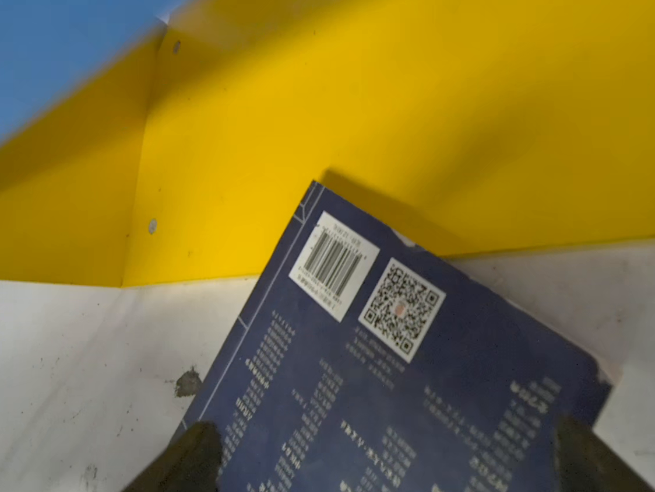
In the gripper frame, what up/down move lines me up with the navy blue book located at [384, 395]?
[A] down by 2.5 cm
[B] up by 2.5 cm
[A] down by 2.5 cm
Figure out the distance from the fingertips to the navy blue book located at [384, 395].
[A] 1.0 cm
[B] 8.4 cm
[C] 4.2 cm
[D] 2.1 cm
[C] 4.2 cm
